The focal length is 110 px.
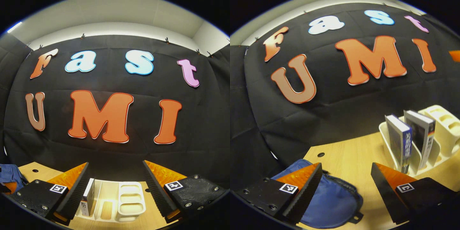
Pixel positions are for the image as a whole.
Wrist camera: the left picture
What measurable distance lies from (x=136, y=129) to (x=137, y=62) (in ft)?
1.582

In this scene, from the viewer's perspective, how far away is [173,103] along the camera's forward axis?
546 millimetres

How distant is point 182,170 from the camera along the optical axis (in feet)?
1.794

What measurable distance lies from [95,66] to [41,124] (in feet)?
1.916

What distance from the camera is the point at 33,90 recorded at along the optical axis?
1.931 feet

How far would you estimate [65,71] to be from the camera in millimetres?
592

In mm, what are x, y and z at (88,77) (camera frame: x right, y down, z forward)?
(-166, -270, 585)

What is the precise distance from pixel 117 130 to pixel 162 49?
0.784m

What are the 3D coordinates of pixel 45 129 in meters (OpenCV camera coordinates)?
(-0.489, 0.116, 0.597)

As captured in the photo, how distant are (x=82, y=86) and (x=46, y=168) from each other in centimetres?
83.8

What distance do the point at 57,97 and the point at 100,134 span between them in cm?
39.2

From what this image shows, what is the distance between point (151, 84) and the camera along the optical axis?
56.1cm

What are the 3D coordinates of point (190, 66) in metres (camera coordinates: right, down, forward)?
(0.610, -0.455, 0.566)

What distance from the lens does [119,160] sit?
57.8 centimetres

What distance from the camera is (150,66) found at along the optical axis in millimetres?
577

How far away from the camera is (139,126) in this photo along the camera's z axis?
0.557m

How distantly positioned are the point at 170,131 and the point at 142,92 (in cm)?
31.5

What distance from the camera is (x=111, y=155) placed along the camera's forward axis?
578 mm
